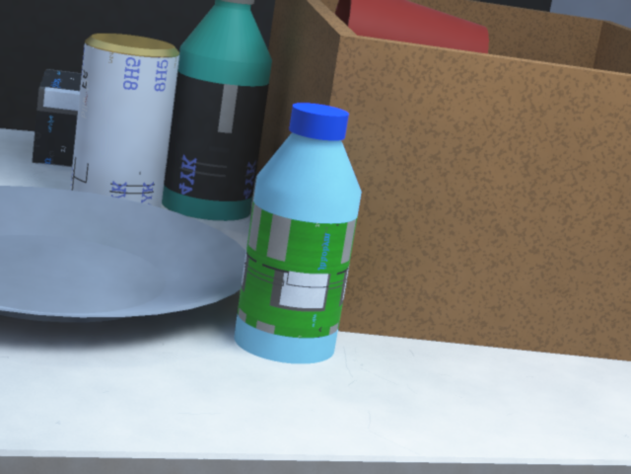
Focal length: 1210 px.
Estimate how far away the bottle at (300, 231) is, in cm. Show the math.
Actual size ≈ 13.9 cm
Edges: (279, 362), (322, 104)
Size in pixels = √((322 - 279)² + (362 - 104)²) = 262 px
Depth = focal length · actual size / size in pixels = 1210 · 13.9 / 262 = 64.2 cm
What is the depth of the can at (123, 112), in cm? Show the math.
Actual size ≈ 11.5 cm
Edges: (114, 196), (133, 35)
Size in pixels = √((133 - 114)² + (196 - 35)²) = 162 px
Depth = focal length · actual size / size in pixels = 1210 · 11.5 / 162 = 85.9 cm
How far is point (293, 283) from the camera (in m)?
0.635
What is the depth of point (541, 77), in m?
0.675
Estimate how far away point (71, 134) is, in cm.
96.5
